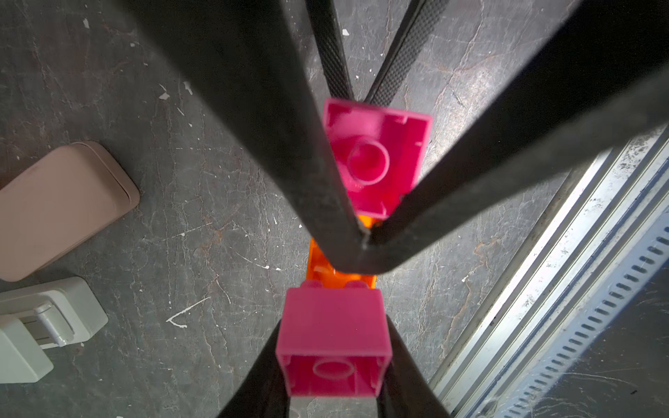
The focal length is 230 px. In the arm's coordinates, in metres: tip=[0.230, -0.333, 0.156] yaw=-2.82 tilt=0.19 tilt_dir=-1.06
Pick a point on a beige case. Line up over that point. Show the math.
Beige case: pixel (75, 192)
Where the gripper would land: (333, 332)
Error right in the image ~ -0.230 m
Error up in the image ~ 0.026 m
Image right, in the arm's axes = (cos(yaw), sin(yaw)) = (cos(-2.82), sin(-2.82)) = (-0.949, -0.316)
Image up, in the arm's axes = (-sin(yaw), cos(yaw)) = (0.316, -0.949)
Move = error right * image right + error up * image up = -0.230 * (-0.949, -0.316) + 0.026 * (0.316, -0.949) = (0.226, 0.048) m
Goal = tip + move = (0.230, -0.333) + (0.226, 0.048) = (0.456, -0.285) m
Distance to move = sqrt(0.226**2 + 0.048**2) = 0.231 m
Lined up to begin with (within 0.02 m)? 0.231 >= 0.02, so no
